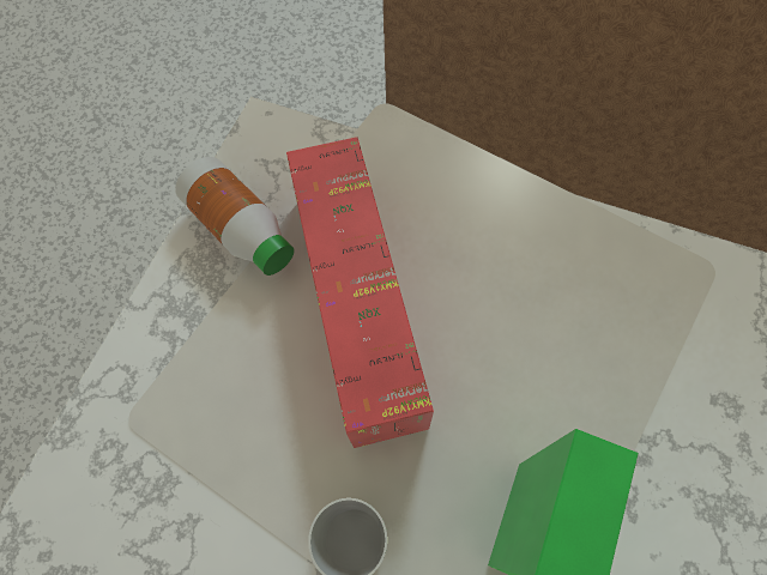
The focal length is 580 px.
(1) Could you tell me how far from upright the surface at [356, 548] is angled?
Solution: 90 degrees.
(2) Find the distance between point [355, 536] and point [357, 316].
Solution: 14.5 centimetres.
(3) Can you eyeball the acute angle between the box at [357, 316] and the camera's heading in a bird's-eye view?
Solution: 10 degrees.
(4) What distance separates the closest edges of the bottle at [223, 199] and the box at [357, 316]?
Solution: 1.2 centimetres.
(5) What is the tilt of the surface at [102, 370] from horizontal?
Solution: 0 degrees.
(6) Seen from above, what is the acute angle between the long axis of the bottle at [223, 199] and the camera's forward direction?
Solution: 40 degrees.
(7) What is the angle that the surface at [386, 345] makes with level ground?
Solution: 0 degrees.
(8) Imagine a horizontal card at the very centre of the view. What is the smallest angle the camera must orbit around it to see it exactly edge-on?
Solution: 67 degrees.
